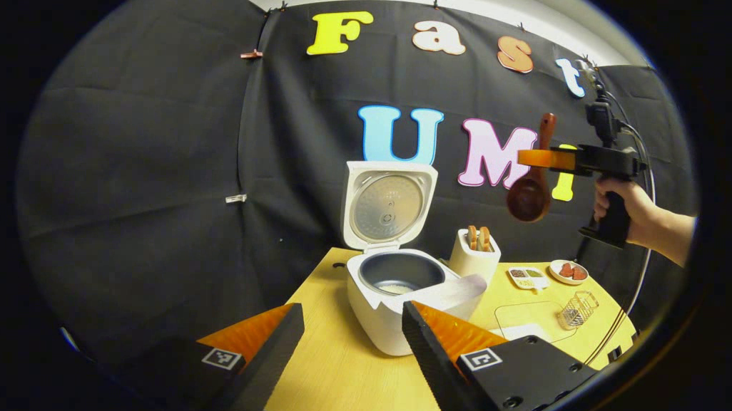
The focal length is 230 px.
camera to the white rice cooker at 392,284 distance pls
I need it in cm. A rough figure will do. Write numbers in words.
sixty centimetres
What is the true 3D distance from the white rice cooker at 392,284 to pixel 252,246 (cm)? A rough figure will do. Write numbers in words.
sixty-seven centimetres
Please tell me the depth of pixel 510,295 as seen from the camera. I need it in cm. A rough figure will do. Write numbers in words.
sixty centimetres
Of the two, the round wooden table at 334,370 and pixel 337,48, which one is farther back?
pixel 337,48
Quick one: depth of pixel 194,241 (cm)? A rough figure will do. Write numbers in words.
sixty-five centimetres
